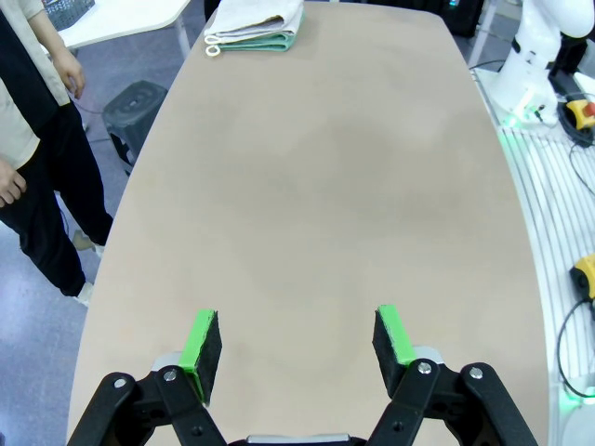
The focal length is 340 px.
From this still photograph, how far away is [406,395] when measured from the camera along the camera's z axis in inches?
3.34

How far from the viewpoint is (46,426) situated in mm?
975

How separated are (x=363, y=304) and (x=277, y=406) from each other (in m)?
0.148

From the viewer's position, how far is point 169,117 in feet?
1.736

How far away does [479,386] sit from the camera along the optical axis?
0.276ft

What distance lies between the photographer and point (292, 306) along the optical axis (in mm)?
372

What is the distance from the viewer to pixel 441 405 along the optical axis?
0.094 m

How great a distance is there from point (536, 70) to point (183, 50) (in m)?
1.080

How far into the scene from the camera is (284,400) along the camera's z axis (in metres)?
0.323

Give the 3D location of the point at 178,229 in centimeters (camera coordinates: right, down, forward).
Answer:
(-15.4, 0.0, 42.4)

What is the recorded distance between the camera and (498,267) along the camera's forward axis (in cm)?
38.5

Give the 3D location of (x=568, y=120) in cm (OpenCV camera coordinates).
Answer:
(77.0, -30.8, 69.3)

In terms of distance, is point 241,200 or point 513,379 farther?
point 241,200

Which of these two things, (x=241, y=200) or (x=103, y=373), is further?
(x=241, y=200)

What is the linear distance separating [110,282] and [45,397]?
125.2 cm

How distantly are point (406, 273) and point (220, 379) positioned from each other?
0.806ft

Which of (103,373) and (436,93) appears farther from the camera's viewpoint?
(436,93)
